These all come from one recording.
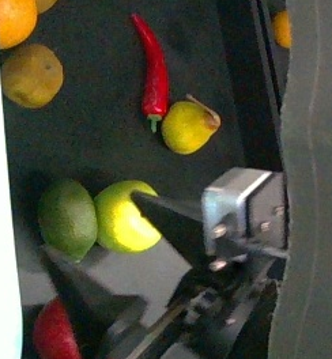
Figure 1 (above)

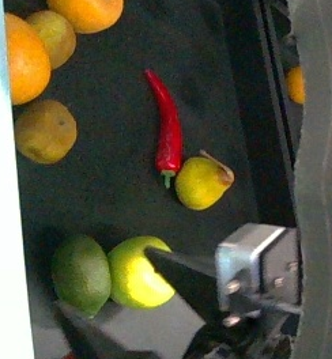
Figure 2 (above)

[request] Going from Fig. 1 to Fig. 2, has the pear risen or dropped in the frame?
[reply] dropped
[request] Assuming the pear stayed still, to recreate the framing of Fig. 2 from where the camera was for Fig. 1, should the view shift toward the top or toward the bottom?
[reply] toward the top
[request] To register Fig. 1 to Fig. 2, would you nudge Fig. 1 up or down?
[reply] down
